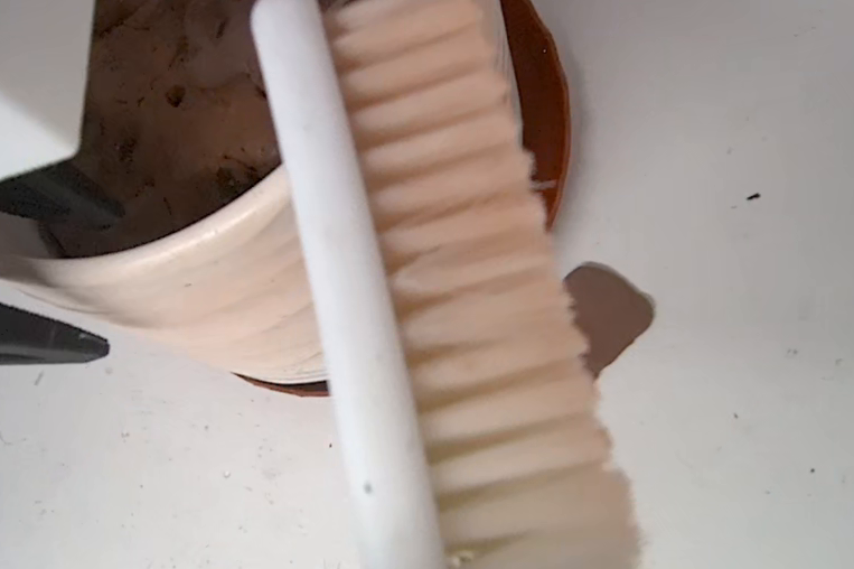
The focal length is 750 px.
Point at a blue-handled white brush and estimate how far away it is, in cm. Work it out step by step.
Position in the image: (489, 490)
Edge pixels: (354, 520), (627, 490)
Apparent size = √((627 - 354)² + (520 - 490)²) = 275 px
Real size ≈ 3.1 cm
Depth = focal length × real size / apparent size = 750 × 3.1 / 275 = 8.5 cm
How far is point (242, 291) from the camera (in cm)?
21.5
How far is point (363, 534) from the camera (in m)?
0.082
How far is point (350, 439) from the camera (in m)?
0.084
